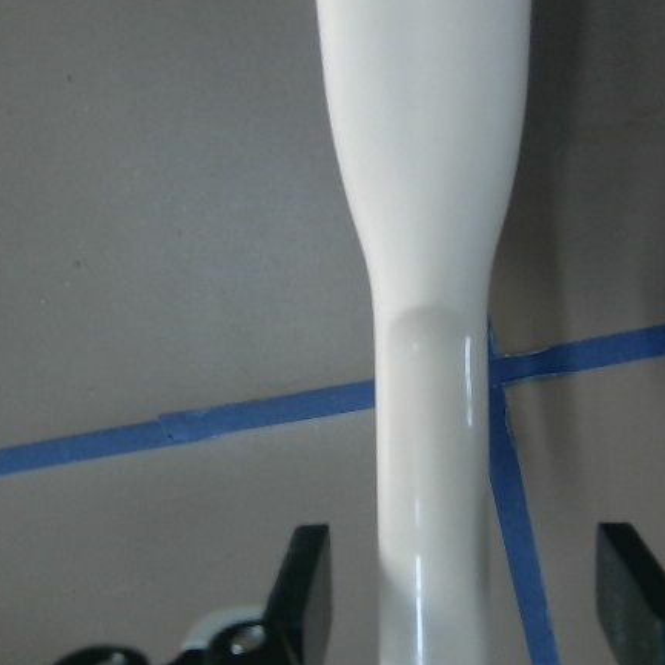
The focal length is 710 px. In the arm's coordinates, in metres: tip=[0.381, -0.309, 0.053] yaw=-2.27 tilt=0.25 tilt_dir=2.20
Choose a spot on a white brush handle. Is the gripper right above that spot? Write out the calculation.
White brush handle: at (423, 11)
Spot straight below the gripper: (463, 564)
Error right in the picture: about -0.008 m
Error up in the picture: about 0.116 m
Picture right, in the arm's axes = (cos(yaw), sin(yaw)) = (cos(-2.27), sin(-2.27)) = (-0.644, -0.765)
Picture up, in the arm's axes = (-sin(yaw), cos(yaw)) = (0.765, -0.644)
Move = error right * picture right + error up * picture up = -0.008 * (-0.644, -0.765) + 0.116 * (0.765, -0.644) = (0.094, -0.069) m
Target = tip + move = (0.381, -0.309) + (0.094, -0.069) = (0.475, -0.378) m
Length of the move = sqrt(0.094^2 + (-0.069)^2) = 0.117 m
Lined up (within 0.02 m)? 0.117 >= 0.02, so no
